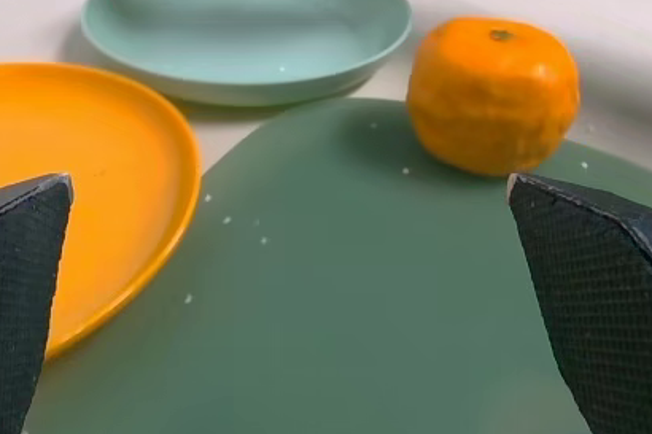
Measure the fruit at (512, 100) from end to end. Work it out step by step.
True size: about 6.5 cm
Opposite edges: (409, 83), (575, 111)
Size in pixels = sqrt((575 - 409)^2 + (111 - 83)^2) = 168 px
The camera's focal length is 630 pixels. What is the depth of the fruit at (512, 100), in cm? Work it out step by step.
Distance = focal length * true size / size in pixels = 630 * 6.5 / 168 = 24.4 cm
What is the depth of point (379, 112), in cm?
31.1
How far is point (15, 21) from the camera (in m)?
0.417
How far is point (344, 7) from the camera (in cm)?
41.2
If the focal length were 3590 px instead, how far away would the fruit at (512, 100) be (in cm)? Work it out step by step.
Distance = focal length * true size / size in pixels = 3590 * 6.5 / 168 = 138.9 cm
